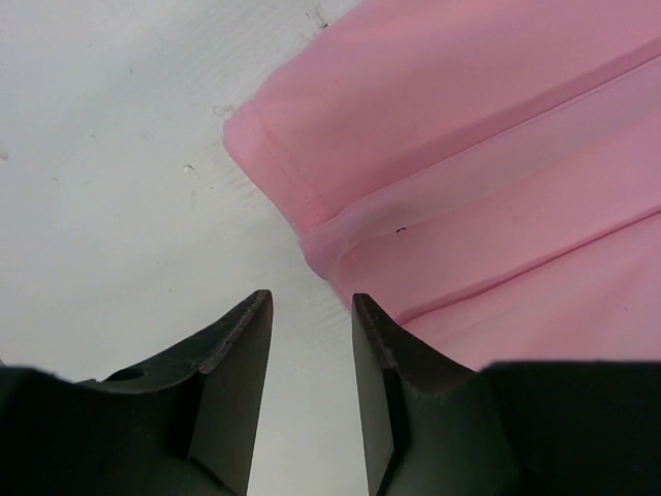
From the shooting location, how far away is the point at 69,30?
0.658 feet

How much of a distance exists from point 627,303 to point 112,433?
23.0 cm

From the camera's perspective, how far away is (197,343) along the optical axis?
0.10 metres

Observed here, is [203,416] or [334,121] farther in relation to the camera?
[334,121]

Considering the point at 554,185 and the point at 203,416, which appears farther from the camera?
the point at 554,185

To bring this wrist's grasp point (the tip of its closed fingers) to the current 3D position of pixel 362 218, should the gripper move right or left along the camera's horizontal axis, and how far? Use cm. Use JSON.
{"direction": "right", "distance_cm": 2.3}

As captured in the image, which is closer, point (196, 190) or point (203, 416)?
point (203, 416)

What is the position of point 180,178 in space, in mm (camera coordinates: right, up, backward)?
(-78, 41, -215)

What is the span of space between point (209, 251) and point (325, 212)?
2.77 inches

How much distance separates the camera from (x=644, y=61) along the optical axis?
0.17 m

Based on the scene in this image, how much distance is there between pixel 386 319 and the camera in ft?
0.37

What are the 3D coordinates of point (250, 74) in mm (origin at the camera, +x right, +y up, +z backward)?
(-36, 87, -194)

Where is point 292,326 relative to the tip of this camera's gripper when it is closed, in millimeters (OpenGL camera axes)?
(-13, -24, -81)

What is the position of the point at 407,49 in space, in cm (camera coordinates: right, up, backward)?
(3.6, 9.2, -17.9)

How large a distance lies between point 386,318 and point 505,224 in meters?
0.11

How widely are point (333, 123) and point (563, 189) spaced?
0.11 m

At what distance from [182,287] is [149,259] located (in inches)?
0.97

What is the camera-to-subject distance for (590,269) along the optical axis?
19.5 centimetres

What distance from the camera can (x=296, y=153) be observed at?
0.655 ft

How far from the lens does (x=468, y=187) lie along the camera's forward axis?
0.629 feet

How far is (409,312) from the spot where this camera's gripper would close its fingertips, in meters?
0.08

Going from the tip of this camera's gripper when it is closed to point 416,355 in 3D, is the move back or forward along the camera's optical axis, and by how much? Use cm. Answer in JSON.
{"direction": "back", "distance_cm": 6.3}

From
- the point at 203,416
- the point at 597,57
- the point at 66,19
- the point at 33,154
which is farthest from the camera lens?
the point at 33,154

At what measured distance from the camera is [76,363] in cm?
26.3

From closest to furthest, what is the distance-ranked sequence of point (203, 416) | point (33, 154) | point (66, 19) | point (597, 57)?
point (203, 416), point (597, 57), point (66, 19), point (33, 154)

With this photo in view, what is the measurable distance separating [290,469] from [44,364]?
179mm

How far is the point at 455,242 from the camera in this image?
201 mm
